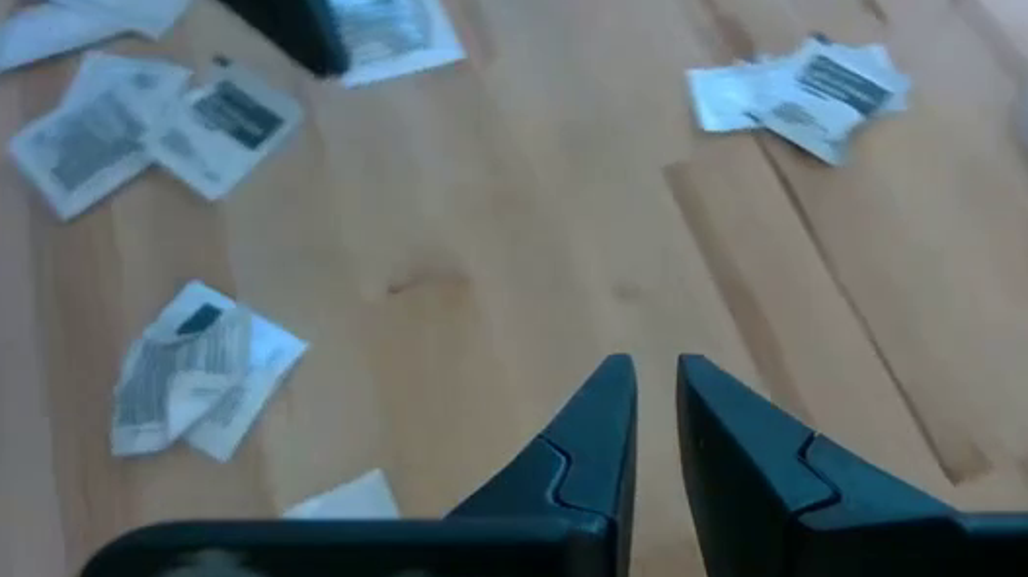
Question: For my lab report, what is the width of the white printed packet @ (223,129), in centimetres? Roughly is fine.
Answer: roughly 5 cm

Question: Quick one: depth of the white printed packet @ (223,129), in centimetres? Roughly is fine.
Answer: roughly 28 cm

